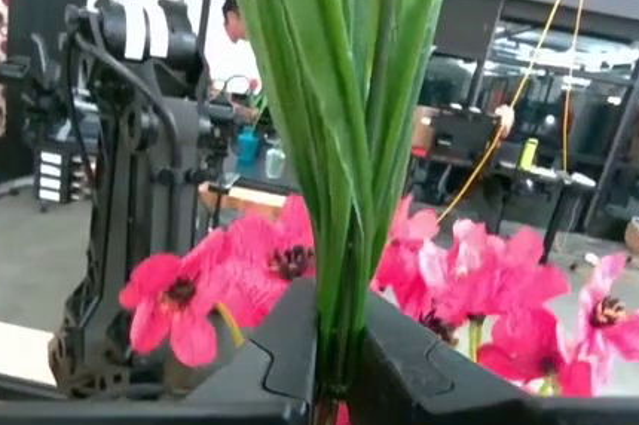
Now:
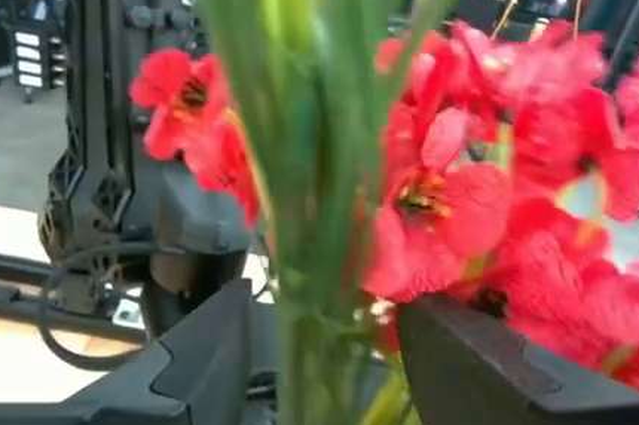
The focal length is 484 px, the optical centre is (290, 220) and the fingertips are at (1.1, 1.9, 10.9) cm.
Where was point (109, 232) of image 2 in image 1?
[120, 365]
